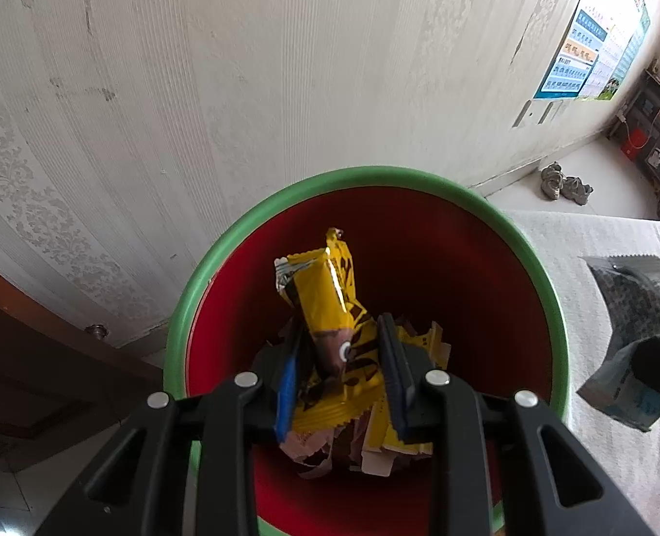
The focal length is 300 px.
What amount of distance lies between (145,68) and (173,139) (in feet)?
0.272

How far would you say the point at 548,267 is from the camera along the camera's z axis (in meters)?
0.206

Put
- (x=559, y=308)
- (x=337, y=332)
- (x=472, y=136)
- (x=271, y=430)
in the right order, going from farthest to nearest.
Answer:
(x=472, y=136) > (x=559, y=308) > (x=337, y=332) > (x=271, y=430)

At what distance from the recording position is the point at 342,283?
10.5 centimetres

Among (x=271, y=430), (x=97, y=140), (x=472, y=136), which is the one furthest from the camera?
(x=472, y=136)

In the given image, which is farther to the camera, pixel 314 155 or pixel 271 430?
pixel 314 155

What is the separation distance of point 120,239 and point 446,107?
0.511 m

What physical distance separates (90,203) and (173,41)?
184mm

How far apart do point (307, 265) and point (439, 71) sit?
1.270ft

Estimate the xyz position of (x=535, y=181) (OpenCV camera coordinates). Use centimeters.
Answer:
(81.2, -33.1, 94.1)

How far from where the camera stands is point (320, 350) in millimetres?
94

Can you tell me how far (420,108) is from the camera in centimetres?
37.8

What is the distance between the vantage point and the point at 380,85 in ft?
1.019

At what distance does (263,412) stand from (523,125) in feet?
2.744

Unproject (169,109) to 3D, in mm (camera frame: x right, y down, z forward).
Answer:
(-145, -138, 210)

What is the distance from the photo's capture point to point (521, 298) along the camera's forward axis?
17.6 cm

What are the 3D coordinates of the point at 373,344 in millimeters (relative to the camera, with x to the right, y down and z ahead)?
(16, 28, 107)

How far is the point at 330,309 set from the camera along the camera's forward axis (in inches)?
3.73

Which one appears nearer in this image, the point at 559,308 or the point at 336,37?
the point at 559,308

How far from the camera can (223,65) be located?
7.98 inches

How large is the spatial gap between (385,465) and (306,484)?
67mm

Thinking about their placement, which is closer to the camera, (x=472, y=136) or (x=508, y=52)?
(x=508, y=52)

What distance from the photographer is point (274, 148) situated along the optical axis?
0.321 meters
